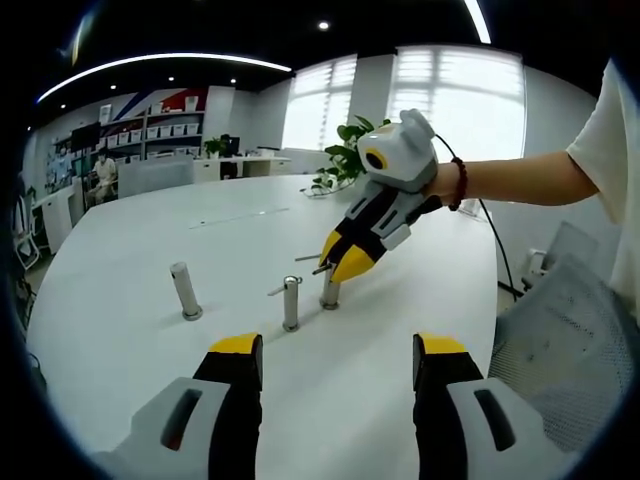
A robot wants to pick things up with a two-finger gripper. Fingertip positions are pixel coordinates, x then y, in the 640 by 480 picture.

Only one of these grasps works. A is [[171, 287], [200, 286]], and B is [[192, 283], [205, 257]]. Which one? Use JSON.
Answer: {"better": "A", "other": "finger_hits_object"}

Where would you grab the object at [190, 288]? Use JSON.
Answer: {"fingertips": [[168, 295], [201, 285]]}

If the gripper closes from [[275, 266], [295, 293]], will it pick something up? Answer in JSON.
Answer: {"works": false, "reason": "misses"}

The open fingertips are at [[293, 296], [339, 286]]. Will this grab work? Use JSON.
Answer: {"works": false, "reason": "finger_hits_object"}

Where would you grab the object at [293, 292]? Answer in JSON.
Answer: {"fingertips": [[272, 289], [299, 325]]}

